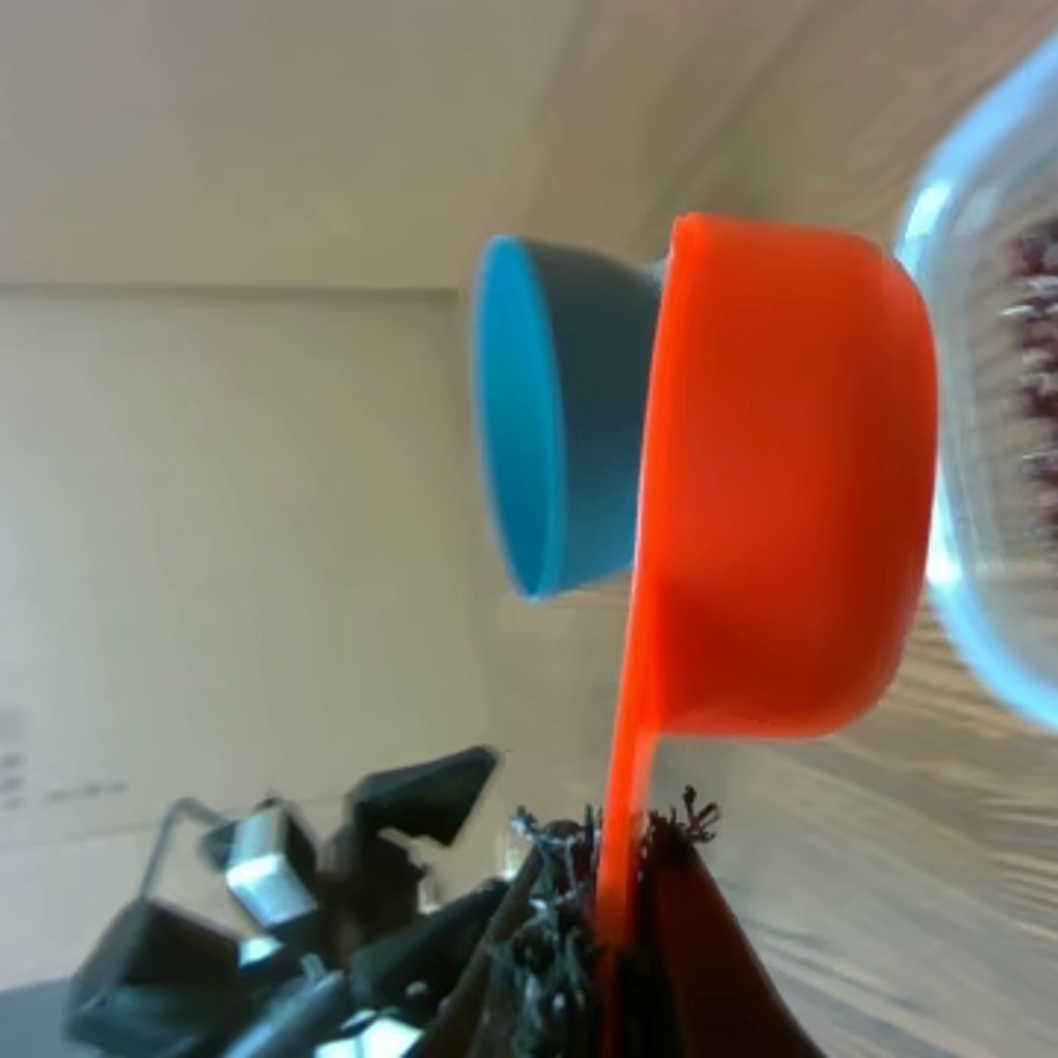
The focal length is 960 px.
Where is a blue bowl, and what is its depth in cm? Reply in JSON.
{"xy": [565, 318], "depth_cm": 36.8}
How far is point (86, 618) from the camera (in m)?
1.05
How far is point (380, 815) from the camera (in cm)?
54.7
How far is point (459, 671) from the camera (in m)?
1.21
